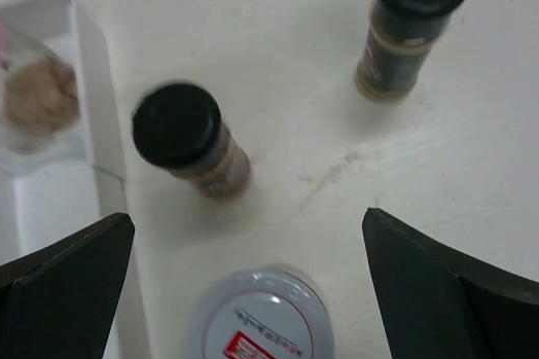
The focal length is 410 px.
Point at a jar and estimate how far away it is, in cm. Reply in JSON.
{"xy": [181, 134], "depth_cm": 17.4}
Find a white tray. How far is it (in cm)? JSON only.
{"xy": [3, 205], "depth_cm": 27.7}
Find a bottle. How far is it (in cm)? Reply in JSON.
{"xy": [1, 69], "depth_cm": 22.8}
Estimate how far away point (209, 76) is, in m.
0.29
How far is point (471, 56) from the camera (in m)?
0.28
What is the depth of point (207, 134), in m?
0.17
